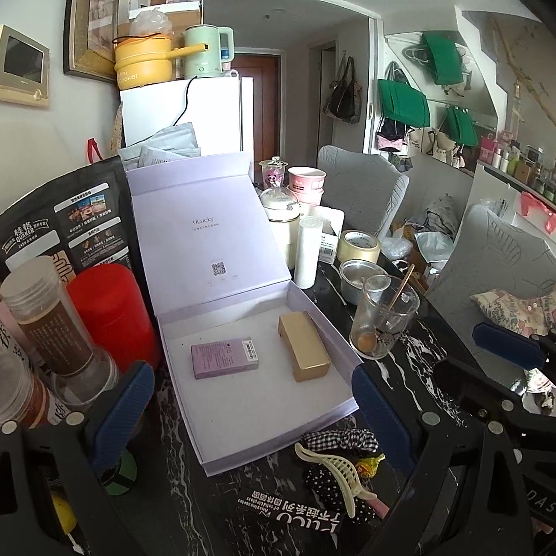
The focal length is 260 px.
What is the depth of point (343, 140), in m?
1.997
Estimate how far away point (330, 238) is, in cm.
53.1
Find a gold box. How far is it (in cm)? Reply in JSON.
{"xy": [304, 352], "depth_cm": 33.6}
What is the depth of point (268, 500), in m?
0.206
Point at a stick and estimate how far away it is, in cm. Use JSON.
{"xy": [401, 286], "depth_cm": 33.8}
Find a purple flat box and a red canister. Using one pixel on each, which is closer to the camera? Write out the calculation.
Purple flat box: at (224, 358), depth: about 35.4 cm
Red canister: at (110, 317), depth: about 25.8 cm
Depths: 25.8 < 35.4
Closer to the camera: red canister
